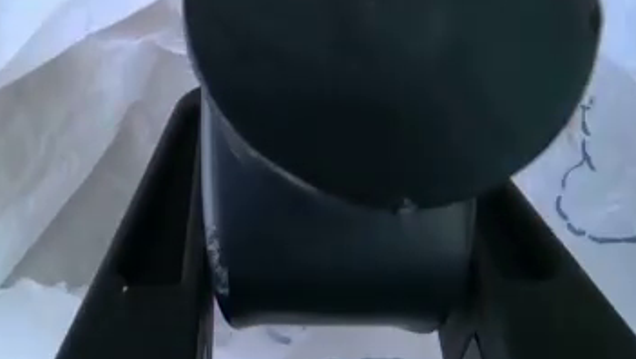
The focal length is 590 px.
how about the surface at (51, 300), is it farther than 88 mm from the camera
yep
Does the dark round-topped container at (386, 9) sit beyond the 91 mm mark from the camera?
nope
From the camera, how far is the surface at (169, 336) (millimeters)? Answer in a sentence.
The surface at (169, 336) sits 75 mm from the camera.
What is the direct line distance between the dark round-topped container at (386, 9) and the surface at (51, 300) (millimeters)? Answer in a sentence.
The real-world distance between the dark round-topped container at (386, 9) and the surface at (51, 300) is approximately 183 mm.
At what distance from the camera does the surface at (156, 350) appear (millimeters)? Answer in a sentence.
Relative to the camera, the surface at (156, 350) sits at a depth of 73 mm.
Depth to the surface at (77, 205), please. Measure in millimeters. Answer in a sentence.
The distance from the camera to the surface at (77, 205) comes out to 225 mm.
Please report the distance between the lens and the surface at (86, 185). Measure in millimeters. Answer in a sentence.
The distance between the lens and the surface at (86, 185) is 226 mm.
